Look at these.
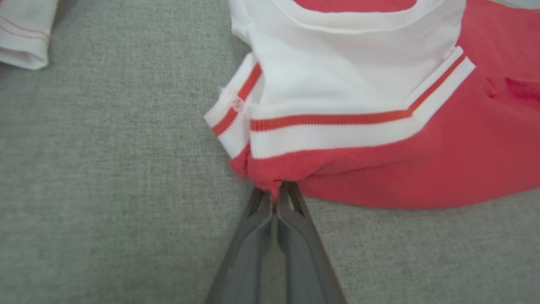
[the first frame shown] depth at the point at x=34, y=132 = 86 millimetres.
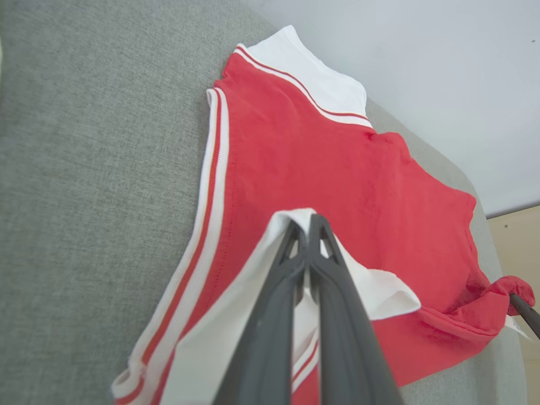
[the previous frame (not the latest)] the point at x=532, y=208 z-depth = 129 millimetres.
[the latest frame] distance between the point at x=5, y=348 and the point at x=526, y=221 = 1507 millimetres.
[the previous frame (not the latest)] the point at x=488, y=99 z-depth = 139 millimetres.
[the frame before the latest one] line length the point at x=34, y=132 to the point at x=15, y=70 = 31 millimetres.
